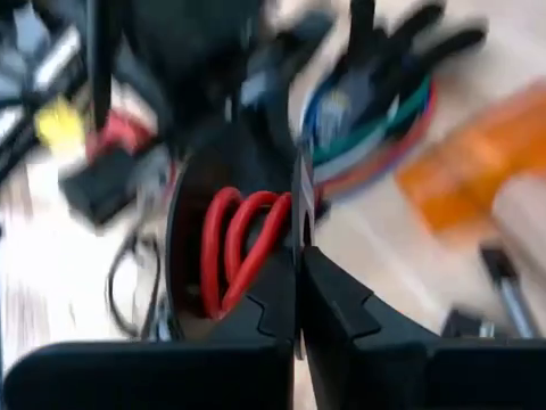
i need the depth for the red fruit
Red fruit not visible
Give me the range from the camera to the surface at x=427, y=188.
Around 0.220m
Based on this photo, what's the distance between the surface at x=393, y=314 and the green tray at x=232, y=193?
No green tray in this image
